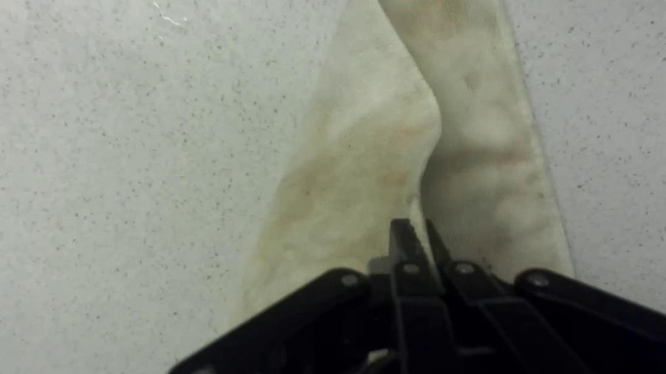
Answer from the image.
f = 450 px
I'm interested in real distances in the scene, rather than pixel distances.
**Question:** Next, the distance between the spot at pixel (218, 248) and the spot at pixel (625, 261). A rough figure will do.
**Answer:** Around 254 millimeters, point to point.

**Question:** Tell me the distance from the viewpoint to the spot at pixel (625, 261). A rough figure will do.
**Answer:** Roughly 272 millimeters from the viewpoint.

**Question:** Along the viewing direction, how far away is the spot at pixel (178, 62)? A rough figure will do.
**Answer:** I'd estimate 278 millimeters.

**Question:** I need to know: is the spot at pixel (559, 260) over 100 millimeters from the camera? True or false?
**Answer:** true

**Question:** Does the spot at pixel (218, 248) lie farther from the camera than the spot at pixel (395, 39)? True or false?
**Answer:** true

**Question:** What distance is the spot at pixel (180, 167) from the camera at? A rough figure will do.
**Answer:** 289 millimeters from the camera.

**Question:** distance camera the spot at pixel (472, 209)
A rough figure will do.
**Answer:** The spot at pixel (472, 209) sits about 273 millimeters away.

